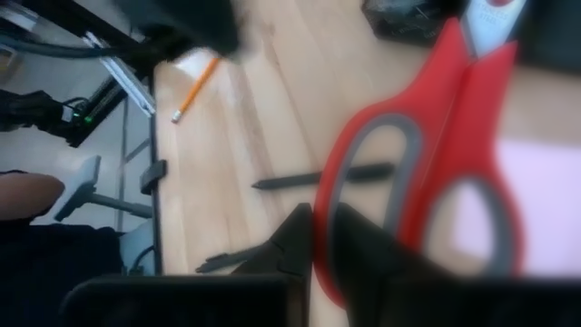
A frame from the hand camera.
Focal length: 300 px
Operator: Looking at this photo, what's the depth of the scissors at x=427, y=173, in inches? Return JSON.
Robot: {"answer_in": 4.0}
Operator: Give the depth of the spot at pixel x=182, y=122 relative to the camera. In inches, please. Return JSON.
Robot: {"answer_in": 16.4}
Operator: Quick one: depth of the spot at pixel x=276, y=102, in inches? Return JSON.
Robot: {"answer_in": 12.6}
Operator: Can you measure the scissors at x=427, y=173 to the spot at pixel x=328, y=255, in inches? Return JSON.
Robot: {"answer_in": 1.8}
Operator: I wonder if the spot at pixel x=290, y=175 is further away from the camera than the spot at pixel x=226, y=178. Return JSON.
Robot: {"answer": false}
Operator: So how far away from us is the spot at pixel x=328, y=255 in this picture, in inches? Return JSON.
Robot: {"answer_in": 3.6}
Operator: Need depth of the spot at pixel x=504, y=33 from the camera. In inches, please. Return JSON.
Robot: {"answer_in": 4.0}
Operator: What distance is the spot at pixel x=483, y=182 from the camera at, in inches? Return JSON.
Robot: {"answer_in": 4.1}
